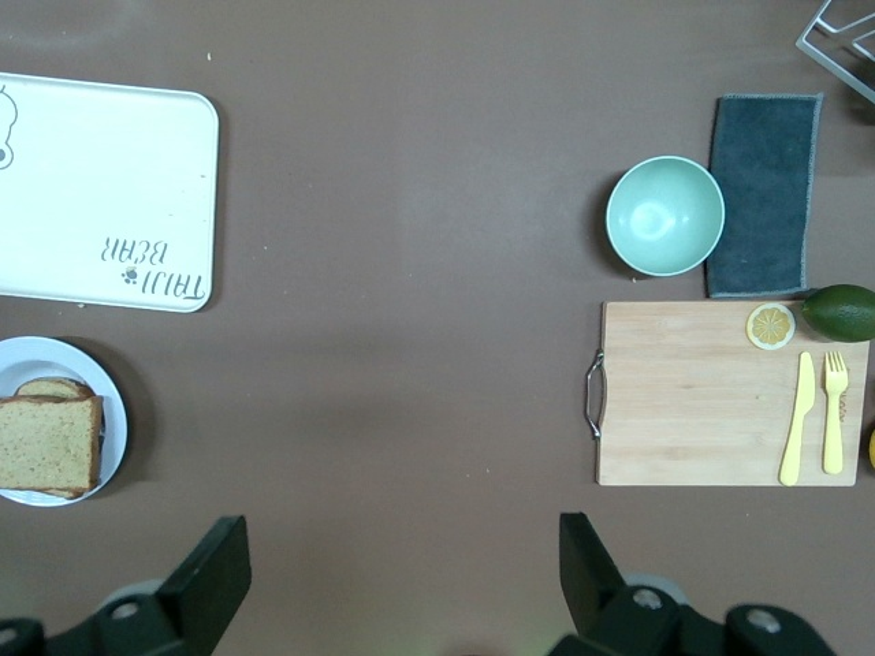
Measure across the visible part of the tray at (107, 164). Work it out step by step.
Physical span: about 26.6 cm
Edges: (100, 303), (110, 85)
Span in pixels = sqrt((110 - 100)^2 + (303 - 85)^2) = 218 px
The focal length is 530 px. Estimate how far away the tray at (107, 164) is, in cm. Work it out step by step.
Depth = focal length * physical span / span in pixels = 530 * 26.6 / 218 = 64.7 cm
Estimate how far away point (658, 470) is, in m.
0.674
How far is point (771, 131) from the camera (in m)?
0.627
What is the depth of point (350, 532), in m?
0.699
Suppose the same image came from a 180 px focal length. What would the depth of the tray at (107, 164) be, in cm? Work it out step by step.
Depth = focal length * physical span / span in pixels = 180 * 26.6 / 218 = 22.0 cm
